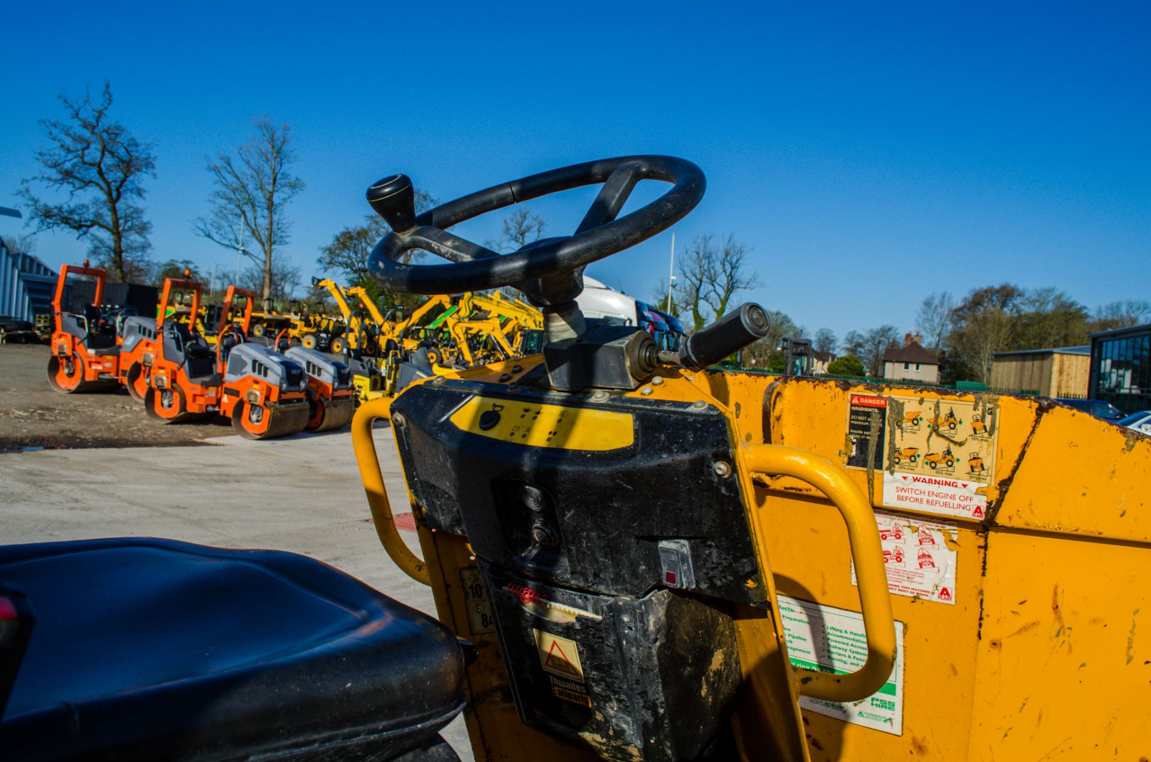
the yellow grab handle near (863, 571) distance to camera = 0.928 m
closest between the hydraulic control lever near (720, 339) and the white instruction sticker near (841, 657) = The hydraulic control lever
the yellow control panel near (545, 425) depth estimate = 1.012 m
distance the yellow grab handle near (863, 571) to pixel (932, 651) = 0.430 m
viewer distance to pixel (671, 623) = 1.004 m
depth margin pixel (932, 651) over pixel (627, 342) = 0.267 m
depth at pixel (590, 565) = 0.999 m
